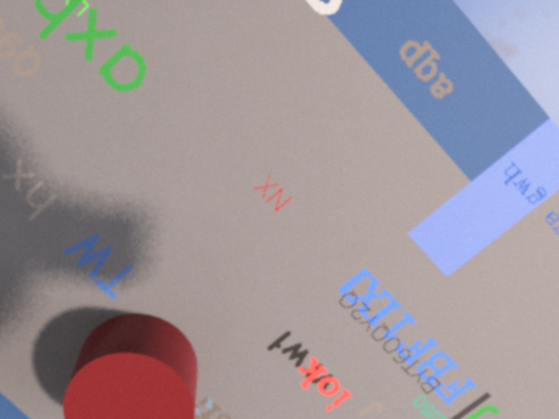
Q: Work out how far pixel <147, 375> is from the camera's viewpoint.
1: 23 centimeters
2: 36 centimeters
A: 1
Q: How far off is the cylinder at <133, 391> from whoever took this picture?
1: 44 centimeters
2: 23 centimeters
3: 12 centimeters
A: 2
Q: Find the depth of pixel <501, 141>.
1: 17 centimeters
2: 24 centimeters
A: 2
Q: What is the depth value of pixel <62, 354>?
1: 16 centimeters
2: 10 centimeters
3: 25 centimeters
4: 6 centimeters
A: 3
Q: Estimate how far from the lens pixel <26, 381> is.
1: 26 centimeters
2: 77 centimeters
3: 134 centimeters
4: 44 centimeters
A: 1
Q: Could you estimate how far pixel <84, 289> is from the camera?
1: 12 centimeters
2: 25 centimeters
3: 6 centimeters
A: 2
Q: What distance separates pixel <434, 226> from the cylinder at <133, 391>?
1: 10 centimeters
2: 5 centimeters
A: 1
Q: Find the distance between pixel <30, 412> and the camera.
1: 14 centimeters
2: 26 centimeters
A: 2
